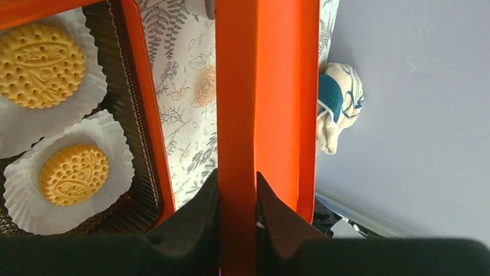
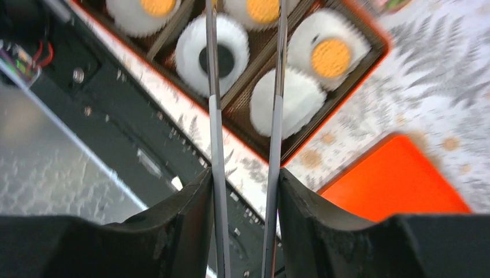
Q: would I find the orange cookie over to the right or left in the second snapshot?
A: right
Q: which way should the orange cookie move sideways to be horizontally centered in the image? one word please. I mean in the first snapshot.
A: right
